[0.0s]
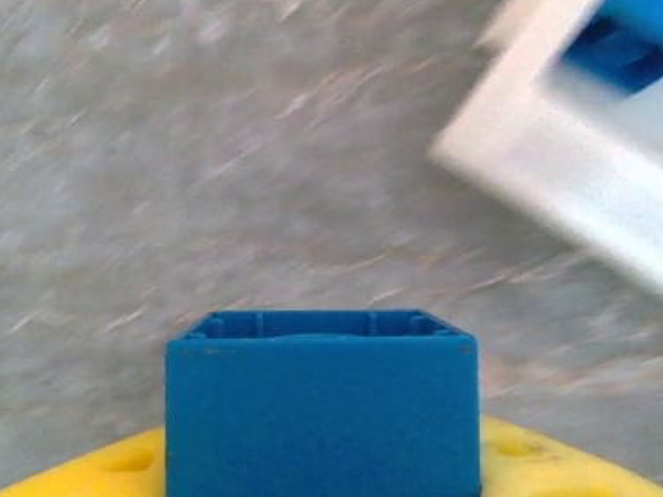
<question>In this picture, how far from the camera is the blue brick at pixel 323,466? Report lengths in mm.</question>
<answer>Somewhere near 67 mm.</answer>
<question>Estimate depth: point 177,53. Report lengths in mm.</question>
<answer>I'd estimate 198 mm.</answer>
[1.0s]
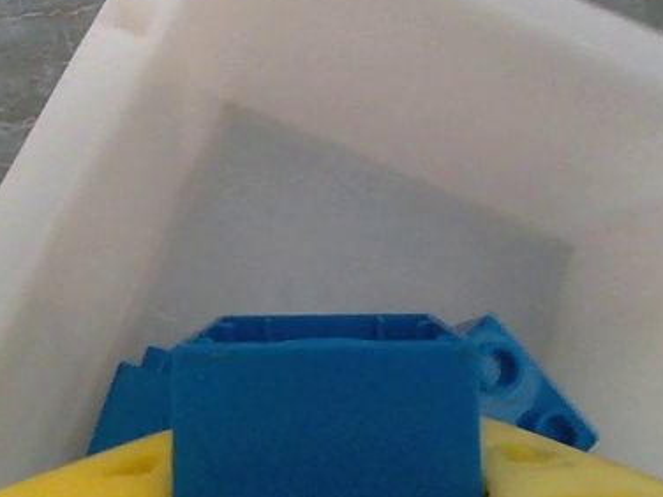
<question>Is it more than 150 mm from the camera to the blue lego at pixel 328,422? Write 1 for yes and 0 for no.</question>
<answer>0</answer>
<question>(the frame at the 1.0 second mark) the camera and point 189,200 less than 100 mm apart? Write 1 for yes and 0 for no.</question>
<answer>0</answer>
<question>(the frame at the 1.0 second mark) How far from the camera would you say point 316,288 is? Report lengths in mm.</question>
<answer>The depth is 172 mm.</answer>
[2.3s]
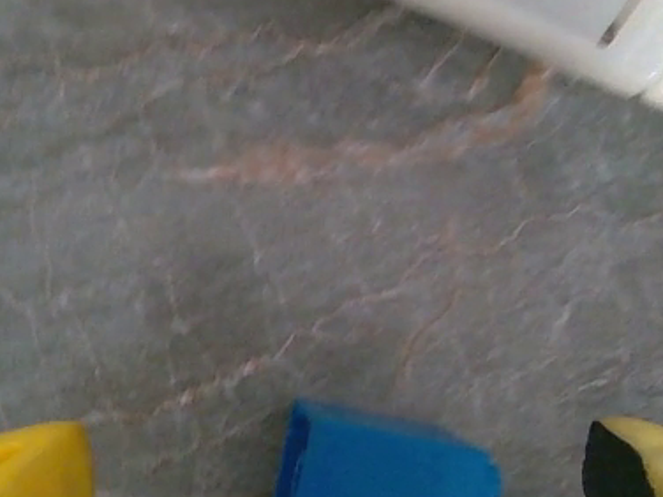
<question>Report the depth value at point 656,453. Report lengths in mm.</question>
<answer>It's roughly 80 mm from the lens.</answer>
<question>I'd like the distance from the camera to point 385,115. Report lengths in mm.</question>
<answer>Roughly 180 mm from the viewpoint.</answer>
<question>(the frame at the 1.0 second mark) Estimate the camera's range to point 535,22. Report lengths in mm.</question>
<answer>Around 112 mm.</answer>
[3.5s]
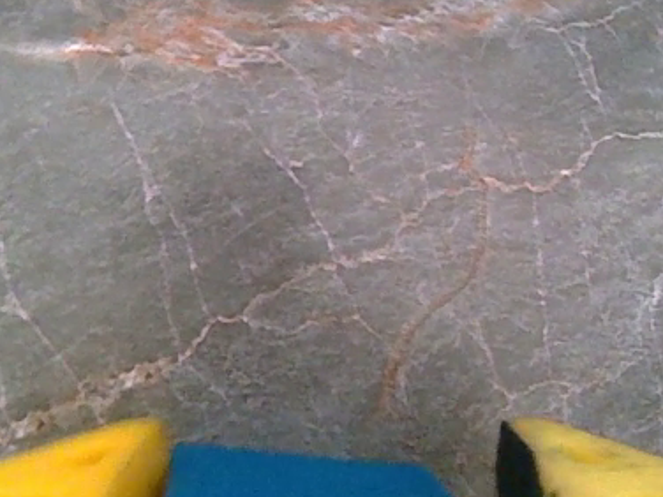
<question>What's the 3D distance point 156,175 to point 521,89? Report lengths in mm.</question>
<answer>It comes to 59 mm.</answer>
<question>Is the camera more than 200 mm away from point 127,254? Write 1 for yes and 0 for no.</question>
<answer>0</answer>
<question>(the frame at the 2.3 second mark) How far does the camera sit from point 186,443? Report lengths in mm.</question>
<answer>166 mm or so.</answer>
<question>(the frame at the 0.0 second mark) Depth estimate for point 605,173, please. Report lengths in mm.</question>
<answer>That's 174 mm.</answer>
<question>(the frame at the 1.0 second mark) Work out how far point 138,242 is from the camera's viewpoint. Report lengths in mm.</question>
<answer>About 142 mm.</answer>
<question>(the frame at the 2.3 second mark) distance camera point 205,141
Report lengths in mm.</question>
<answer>About 171 mm from the camera.</answer>
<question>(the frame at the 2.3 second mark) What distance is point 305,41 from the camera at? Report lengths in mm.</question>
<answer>I'd say 178 mm.</answer>
